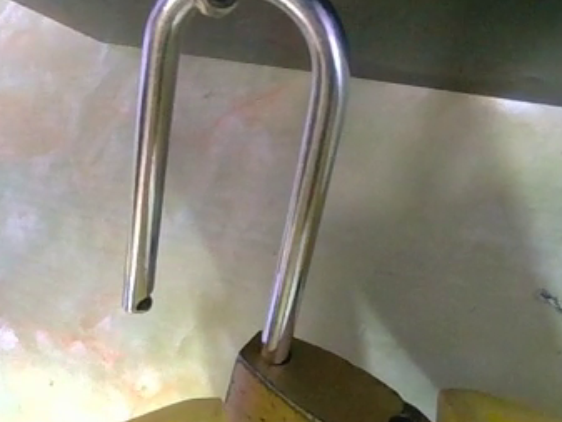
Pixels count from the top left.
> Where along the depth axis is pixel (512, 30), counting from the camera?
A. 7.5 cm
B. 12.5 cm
A
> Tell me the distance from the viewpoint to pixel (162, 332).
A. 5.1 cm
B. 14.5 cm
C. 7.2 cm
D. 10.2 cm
B
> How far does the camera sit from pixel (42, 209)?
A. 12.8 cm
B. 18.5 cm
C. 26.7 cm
B
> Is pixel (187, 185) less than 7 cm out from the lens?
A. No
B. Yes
A
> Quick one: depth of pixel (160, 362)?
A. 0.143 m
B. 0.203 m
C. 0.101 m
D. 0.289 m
A
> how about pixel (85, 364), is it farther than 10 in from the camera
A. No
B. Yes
A
